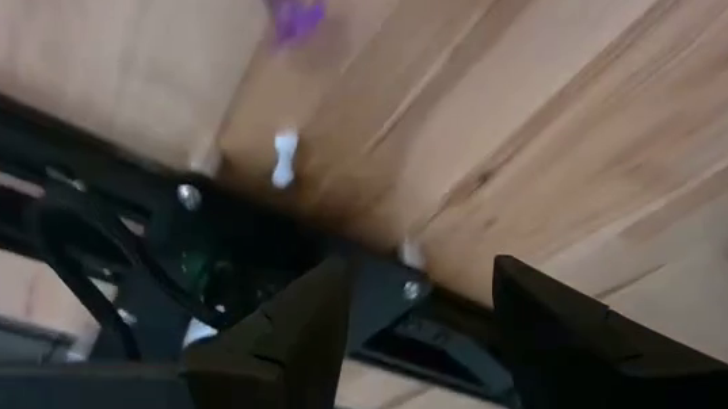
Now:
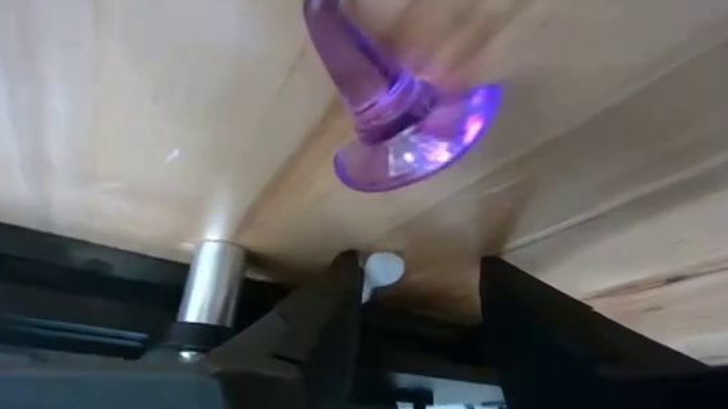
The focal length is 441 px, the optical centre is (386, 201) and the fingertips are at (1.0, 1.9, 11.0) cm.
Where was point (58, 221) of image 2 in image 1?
[119, 118]
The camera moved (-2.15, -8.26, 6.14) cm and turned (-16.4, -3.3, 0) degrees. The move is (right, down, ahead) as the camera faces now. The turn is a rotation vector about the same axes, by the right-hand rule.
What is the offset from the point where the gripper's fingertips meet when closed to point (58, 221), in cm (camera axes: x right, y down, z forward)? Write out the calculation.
Match in image 1: (119, 118)
Lens distortion: small
With the camera's turn undone = (119, 118) rotated by (16.4, 3.3, 0) degrees = (128, -19)
Parallax in y = -19 − 221 = -240 px
Pixels from centre = -19 − 201 = -220 px
Depth = (focal length × move down − pixels from centre × move ahead) ÷ parallax = (441 × (-8.26) − (-220) × 6.14) ÷ (-240) = (-3642.66 − (-1350.8)) ÷ (-240) = -2291.86 ÷ (-240) = 9.5 cm
Right of the camera = (x − centre x) × depth ÷ focal length = (58 − 386) × 9.5 ÷ 441 = -7.1 cm
Down from the camera = (y − centre y) × depth ÷ focal length = (221 − 201) × 9.5 ÷ 441 = 0.4 cm
Offset = (right, down, depth) − fingertips = (-7.1, 0.4, 9.5) − (1.0, 1.9, 11.0) = (-8.1, -1.5, -1.5) cm
Between the fingers? no
